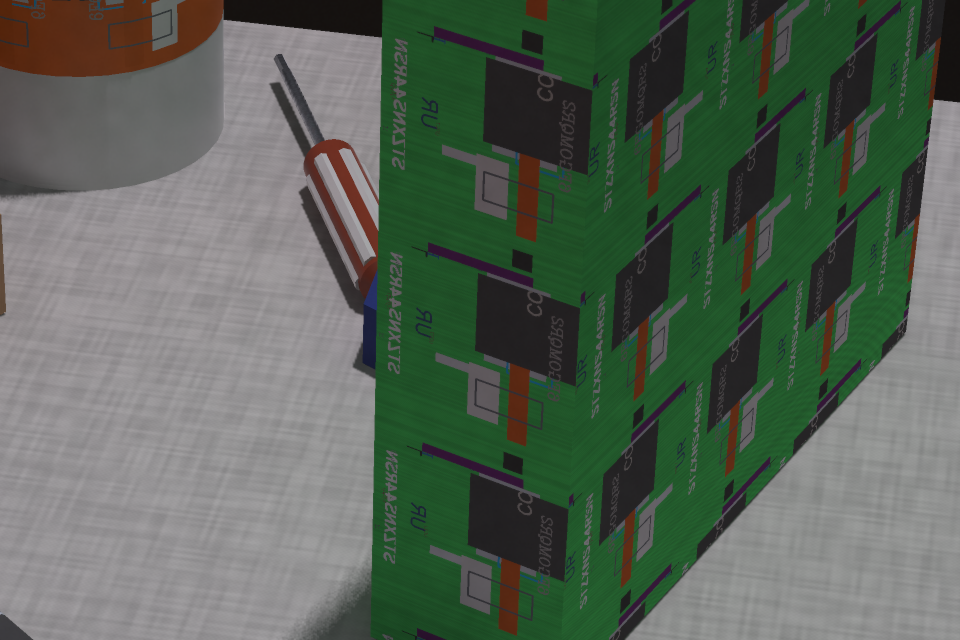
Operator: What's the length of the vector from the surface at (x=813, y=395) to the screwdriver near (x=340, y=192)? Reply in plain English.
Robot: Between the surface at (x=813, y=395) and the screwdriver near (x=340, y=192), the distance is 0.166 m.
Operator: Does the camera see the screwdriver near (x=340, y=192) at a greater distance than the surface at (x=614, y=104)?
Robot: yes
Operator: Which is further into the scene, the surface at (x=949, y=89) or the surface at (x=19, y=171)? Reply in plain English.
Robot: Between the surface at (x=949, y=89) and the surface at (x=19, y=171), the one lying at greater depth is the surface at (x=949, y=89).
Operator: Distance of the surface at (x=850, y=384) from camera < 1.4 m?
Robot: yes
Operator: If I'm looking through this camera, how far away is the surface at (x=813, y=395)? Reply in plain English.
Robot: Seen from the camera, the surface at (x=813, y=395) lies at a depth of 0.958 m.
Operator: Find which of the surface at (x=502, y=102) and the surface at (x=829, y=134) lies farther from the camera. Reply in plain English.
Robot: Depth comparison of the surface at (x=502, y=102) and the surface at (x=829, y=134): the farther is the surface at (x=829, y=134).
